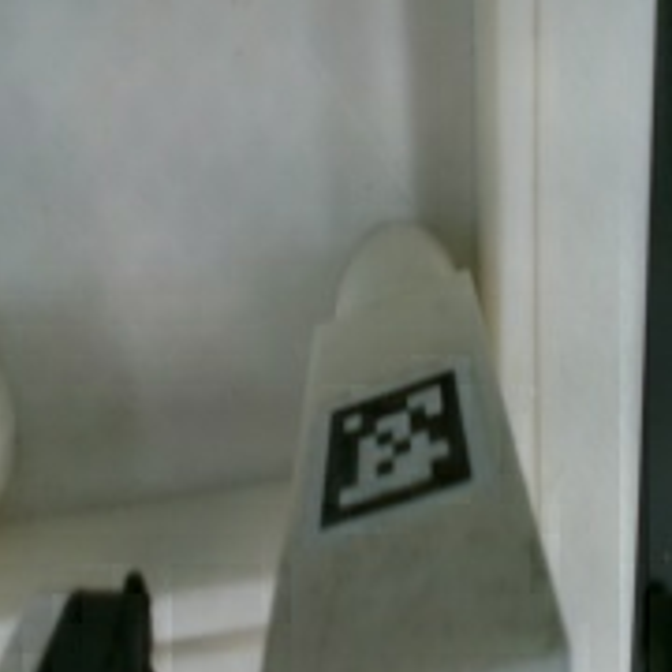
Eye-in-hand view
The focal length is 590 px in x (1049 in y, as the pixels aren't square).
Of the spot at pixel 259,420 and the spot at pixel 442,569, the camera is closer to the spot at pixel 442,569.
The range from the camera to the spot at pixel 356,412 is 9.3 cm.
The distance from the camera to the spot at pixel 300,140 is 13.6 cm.
